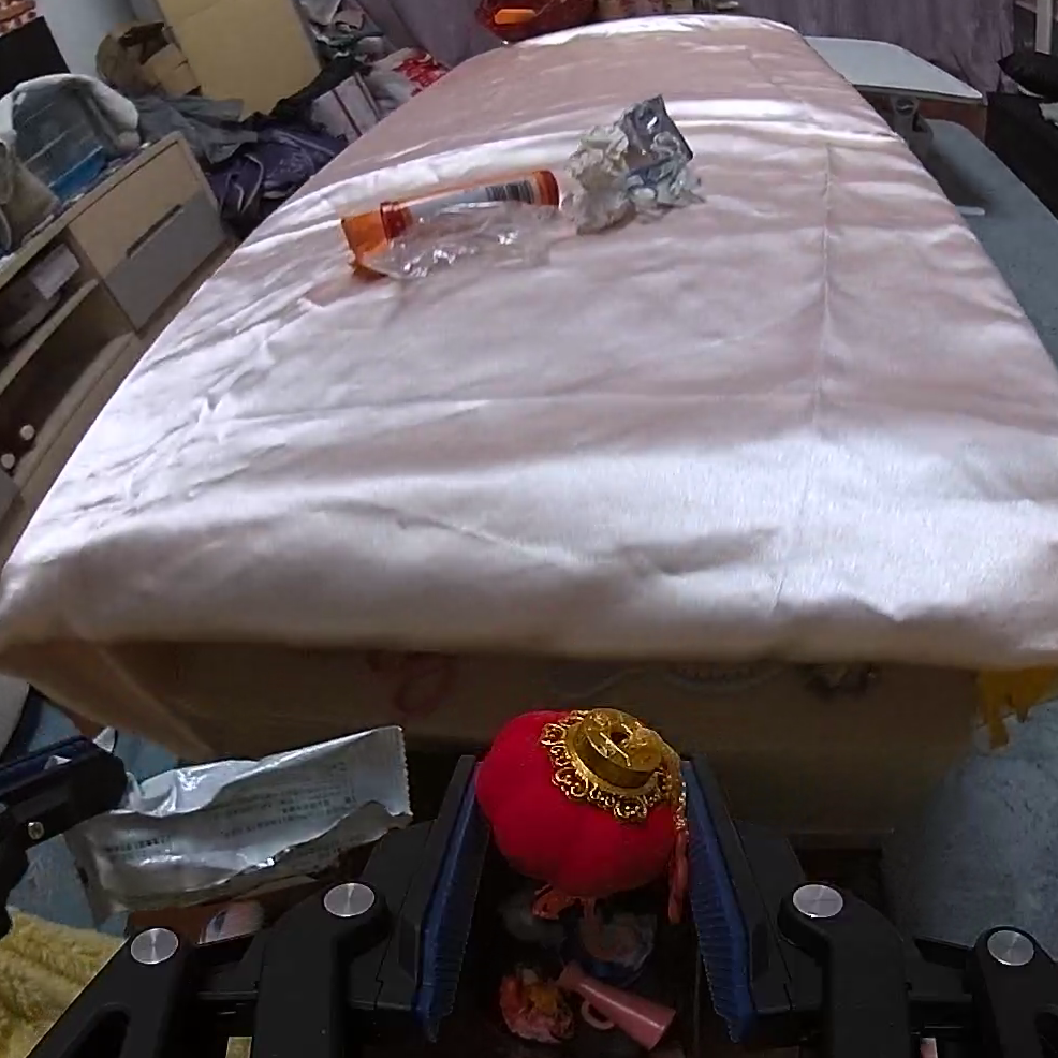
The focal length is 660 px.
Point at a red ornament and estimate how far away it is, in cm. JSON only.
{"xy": [578, 824], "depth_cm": 10.0}
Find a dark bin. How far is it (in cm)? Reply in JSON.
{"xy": [568, 1039], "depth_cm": 42.6}
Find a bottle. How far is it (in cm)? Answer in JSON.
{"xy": [460, 207], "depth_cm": 30.2}
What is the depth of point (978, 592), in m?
0.159
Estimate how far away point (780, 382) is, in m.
0.211
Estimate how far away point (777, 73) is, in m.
0.459
